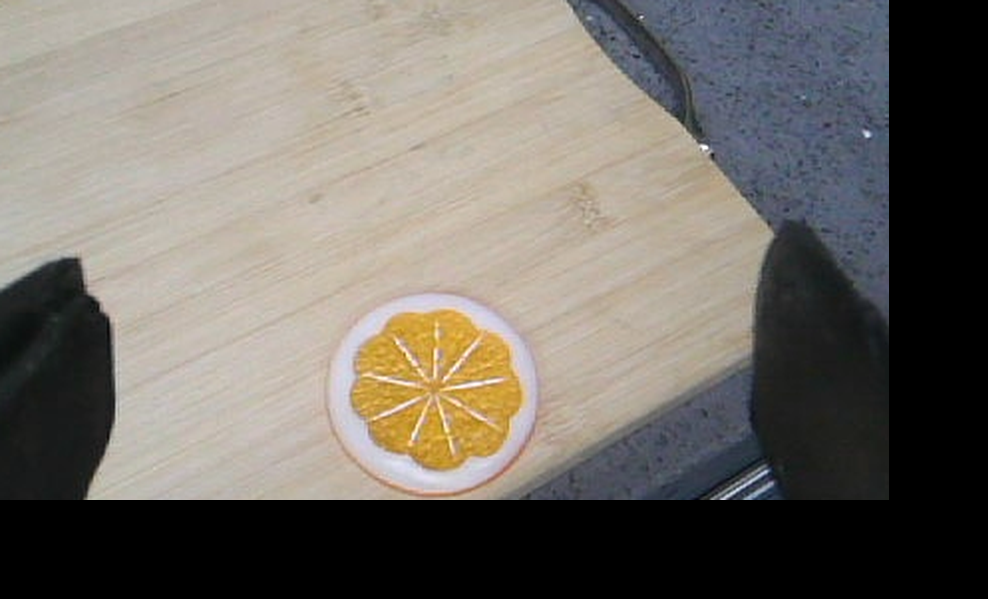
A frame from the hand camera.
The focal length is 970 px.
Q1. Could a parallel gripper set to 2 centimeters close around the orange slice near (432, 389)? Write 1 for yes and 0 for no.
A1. 0

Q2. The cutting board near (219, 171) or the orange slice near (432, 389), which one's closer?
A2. the orange slice

